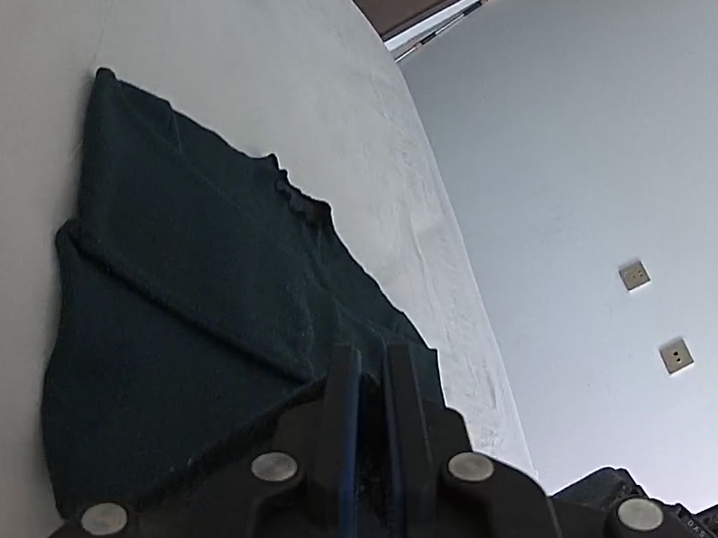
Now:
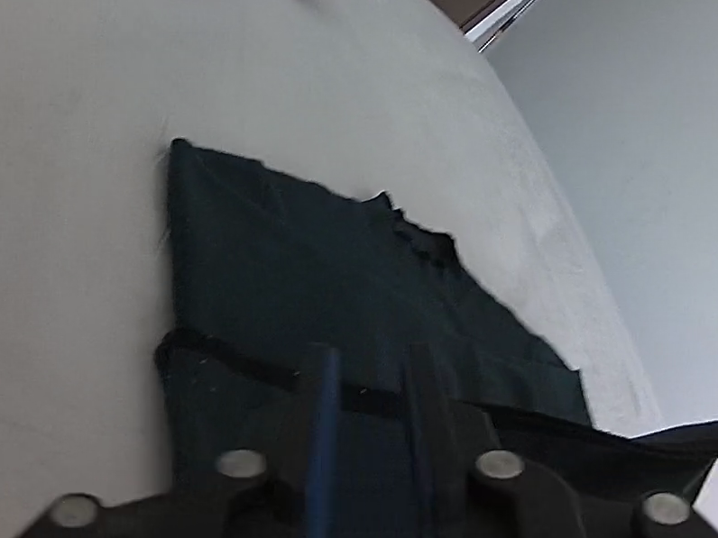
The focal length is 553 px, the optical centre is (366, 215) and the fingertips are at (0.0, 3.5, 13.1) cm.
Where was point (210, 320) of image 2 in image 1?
[105, 220]
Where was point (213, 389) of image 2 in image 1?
[94, 282]
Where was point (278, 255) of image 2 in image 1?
[170, 181]
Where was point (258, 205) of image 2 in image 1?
[162, 137]
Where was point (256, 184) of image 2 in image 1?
[163, 119]
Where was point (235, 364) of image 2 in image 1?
[120, 260]
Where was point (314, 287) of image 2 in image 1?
[197, 215]
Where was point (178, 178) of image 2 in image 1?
[98, 100]
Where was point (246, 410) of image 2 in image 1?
[117, 307]
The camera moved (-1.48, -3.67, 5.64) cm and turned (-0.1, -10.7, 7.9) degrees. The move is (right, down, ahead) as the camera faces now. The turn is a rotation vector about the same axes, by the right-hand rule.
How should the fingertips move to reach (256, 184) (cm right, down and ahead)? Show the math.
Match in image 1: (163, 119)
Lens distortion: too large to triangulate
Estimated depth ≈ 37.4 cm
Right of the camera = (x - centre x) * depth / focal length = (256 - 366) * 37.4 / 553 = -7.4 cm
Down from the camera = (y - centre y) * depth / focal length = (184 - 215) * 37.4 / 553 = -2.1 cm
Offset = (right, down, depth) - fingertips = (-7.4, -2.1, 37.4) - (0.0, 3.5, 13.1) = (-7.4, -5.6, 24.3) cm
Between the fingers? no
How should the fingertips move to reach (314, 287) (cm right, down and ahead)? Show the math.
Match in image 1: (197, 215)
Lens distortion: small
Without the rotation = (197, 215) rotated by (0.1, 10.7, -7.9) degrees = (306, 229)
Shift in y = 229 - 287 = -58 px
Pixels from centre = 229 - 215 = 14 px
Depth = (focal length * move down - pixels from centre * move ahead) / shift = (553 * (-3.67) - 14 * 5.64) / (-58) = (-2029.51 - 78.96) / (-58) = -2108.47 / (-58) = 36.4 cm
Right of the camera = (x - centre x) * depth / focal length = (314 - 366) * 36.4 / 553 = -3.4 cm
Down from the camera = (y - centre y) * depth / focal length = (287 - 215) * 36.4 / 553 = 4.7 cm
Offset = (right, down, depth) - fingertips = (-3.4, 4.7, 36.4) - (0.0, 3.5, 13.1) = (-3.4, 1.2, 23.3) cm
Between the fingers? no
